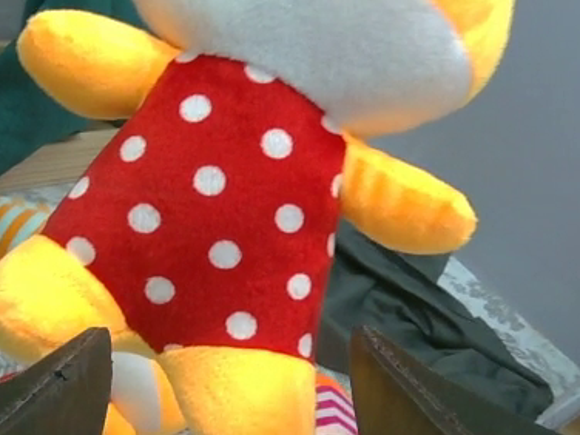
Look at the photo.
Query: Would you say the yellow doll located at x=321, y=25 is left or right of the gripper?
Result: Should be right.
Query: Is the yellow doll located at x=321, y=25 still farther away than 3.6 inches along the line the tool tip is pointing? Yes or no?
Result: No
